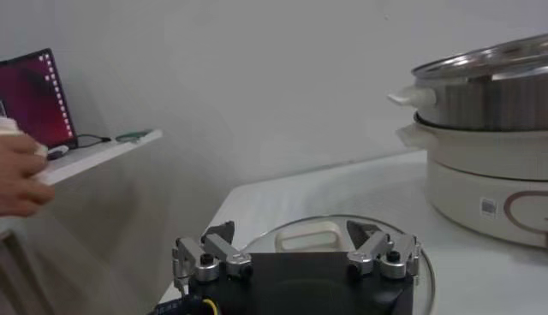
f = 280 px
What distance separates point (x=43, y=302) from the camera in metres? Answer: 1.074
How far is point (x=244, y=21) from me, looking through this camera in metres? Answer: 0.675
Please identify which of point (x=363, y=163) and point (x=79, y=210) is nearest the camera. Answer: point (x=363, y=163)
